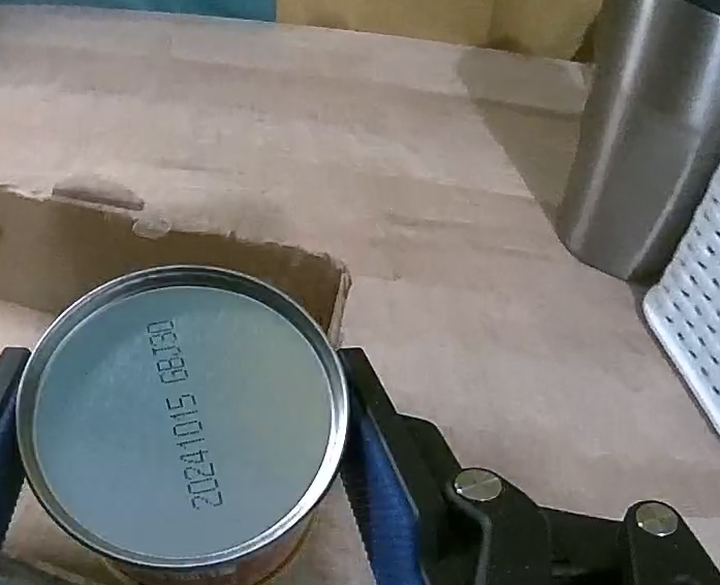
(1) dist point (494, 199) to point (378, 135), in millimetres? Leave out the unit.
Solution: 81
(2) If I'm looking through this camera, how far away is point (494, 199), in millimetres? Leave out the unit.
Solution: 348
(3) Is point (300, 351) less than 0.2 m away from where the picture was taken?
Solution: yes
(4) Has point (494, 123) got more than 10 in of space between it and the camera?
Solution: yes
